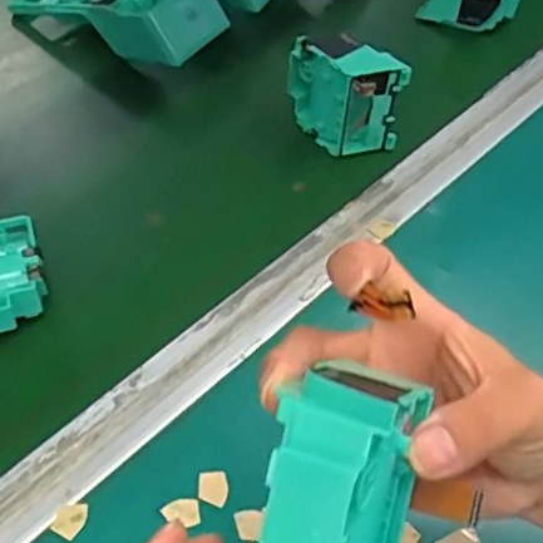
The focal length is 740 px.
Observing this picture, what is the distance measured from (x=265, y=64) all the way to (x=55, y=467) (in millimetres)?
380

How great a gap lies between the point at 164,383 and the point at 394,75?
25.2 centimetres

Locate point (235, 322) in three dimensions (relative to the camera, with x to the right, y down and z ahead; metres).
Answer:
(-0.021, 0.030, 0.434)

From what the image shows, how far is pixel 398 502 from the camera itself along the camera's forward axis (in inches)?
9.52

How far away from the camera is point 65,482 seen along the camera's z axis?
1.206ft

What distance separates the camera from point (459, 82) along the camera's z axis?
2.264 feet

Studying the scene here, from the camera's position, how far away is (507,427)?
9.69 inches

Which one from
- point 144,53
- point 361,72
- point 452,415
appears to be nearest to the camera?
point 452,415

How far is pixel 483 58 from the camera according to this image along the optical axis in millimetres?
665

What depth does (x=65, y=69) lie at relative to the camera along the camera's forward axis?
602 mm

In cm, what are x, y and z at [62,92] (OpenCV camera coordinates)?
(-16.9, -14.4, 58.8)

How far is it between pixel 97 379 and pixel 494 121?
14.02 inches

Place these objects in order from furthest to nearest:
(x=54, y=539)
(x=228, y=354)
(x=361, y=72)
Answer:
(x=361, y=72) > (x=228, y=354) > (x=54, y=539)

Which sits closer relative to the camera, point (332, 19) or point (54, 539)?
point (54, 539)

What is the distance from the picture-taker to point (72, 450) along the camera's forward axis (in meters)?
0.380

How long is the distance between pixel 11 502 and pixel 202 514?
0.095 metres

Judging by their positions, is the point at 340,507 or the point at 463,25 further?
the point at 463,25

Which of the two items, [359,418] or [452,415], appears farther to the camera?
[452,415]

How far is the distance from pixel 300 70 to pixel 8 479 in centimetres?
33.4

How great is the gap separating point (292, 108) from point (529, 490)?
1.166ft

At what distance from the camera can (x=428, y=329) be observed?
27.8 cm

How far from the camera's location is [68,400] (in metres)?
0.430

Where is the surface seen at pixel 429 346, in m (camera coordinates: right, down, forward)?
(0.059, 0.028, 0.280)
